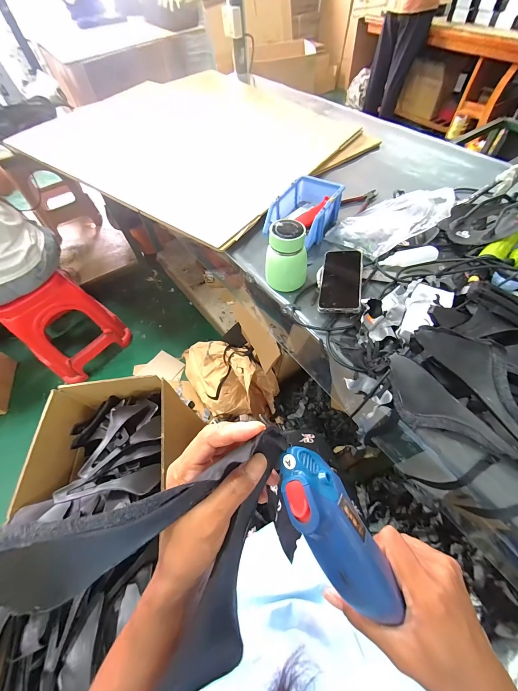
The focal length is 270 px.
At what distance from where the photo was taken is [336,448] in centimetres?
100.6

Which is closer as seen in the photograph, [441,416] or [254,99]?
[441,416]

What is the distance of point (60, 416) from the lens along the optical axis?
2.573 ft

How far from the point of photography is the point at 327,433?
101.3 centimetres

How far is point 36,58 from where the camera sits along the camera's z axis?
1.35m

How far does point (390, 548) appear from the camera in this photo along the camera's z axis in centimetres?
20.4

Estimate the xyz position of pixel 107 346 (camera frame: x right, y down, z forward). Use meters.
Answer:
(-0.821, 0.004, 1.473)

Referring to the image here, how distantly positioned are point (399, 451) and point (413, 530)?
55.8cm

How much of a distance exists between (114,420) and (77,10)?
83.61 inches

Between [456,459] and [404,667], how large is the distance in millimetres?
273

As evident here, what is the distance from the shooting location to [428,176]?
75.5cm

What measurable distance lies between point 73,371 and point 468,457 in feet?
5.26

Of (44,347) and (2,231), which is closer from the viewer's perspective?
(2,231)

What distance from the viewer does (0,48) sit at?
1204 mm

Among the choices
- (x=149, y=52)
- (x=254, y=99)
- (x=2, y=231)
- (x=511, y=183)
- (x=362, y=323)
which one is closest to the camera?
(x=362, y=323)

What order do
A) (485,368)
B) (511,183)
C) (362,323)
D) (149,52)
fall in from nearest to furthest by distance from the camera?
(485,368), (362,323), (511,183), (149,52)

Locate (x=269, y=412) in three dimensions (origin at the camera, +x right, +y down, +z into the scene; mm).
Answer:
(46, 280, 1139)

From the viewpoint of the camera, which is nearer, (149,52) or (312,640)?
(312,640)

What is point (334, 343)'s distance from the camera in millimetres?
488

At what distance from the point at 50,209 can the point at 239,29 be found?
5.135 ft

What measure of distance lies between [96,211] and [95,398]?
174.8 cm

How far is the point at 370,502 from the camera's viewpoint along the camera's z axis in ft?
2.95

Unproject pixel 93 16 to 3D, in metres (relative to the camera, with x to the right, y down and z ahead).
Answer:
(-0.868, -1.725, 1.422)
